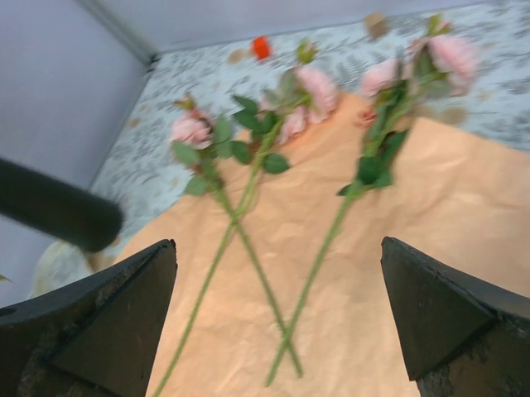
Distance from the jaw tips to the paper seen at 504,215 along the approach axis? I'd say 11.4 cm.
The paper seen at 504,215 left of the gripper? No
